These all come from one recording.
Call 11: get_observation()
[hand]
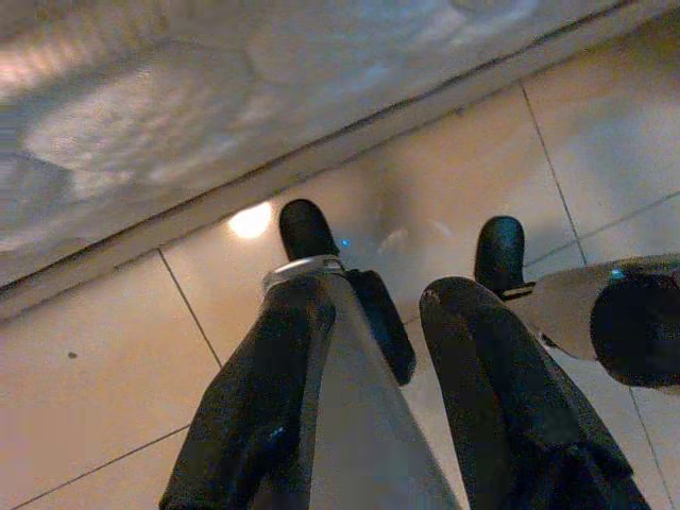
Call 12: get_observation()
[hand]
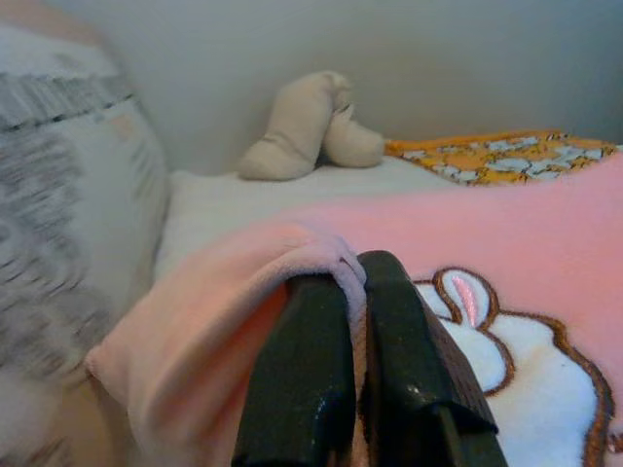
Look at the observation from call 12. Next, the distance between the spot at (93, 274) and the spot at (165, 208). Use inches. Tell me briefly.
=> They're about 20.0 inches apart.
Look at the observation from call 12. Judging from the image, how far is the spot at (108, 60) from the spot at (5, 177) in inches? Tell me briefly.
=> About 27.6 inches apart.
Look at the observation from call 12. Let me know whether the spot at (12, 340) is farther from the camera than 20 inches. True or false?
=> false
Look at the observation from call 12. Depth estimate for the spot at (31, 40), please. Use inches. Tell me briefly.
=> Around 22.9 inches.
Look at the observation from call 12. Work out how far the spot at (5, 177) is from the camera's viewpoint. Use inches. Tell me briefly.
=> 15.0 inches or so.
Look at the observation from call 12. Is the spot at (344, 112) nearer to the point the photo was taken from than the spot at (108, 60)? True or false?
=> false
